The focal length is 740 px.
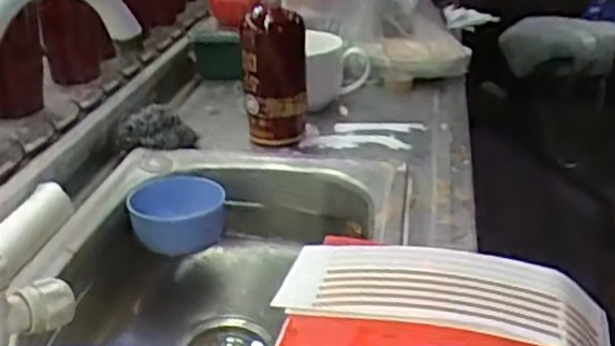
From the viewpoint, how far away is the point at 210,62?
122.9cm

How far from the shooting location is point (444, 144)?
1.015 meters

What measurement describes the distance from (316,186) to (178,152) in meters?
0.180

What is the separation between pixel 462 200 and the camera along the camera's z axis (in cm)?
82.0

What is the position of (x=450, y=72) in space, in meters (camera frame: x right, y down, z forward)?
(0.240, -0.169, 1.259)

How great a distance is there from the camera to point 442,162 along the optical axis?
3.091 feet

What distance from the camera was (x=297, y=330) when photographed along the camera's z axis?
583 millimetres

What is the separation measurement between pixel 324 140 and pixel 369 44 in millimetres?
234

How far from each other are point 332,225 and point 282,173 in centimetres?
9.0

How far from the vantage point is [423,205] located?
82.8 cm

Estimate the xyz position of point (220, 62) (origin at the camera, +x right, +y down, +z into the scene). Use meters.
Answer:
(-0.143, -0.181, 1.213)

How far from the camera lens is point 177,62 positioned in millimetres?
1273

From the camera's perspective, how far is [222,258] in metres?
0.866

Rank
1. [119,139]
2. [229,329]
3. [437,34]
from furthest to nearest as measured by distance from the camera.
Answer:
[437,34]
[119,139]
[229,329]

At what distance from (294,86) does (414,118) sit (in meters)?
0.182

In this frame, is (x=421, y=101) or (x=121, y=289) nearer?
(x=121, y=289)

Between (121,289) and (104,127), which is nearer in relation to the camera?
(121,289)

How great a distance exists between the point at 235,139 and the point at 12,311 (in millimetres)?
542

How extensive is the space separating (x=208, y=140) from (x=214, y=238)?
272mm

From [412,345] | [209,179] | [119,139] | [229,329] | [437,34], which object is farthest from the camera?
[437,34]

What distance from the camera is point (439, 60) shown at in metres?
1.234

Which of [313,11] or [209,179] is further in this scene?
[313,11]

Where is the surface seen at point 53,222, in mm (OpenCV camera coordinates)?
(-268, 52, 767)
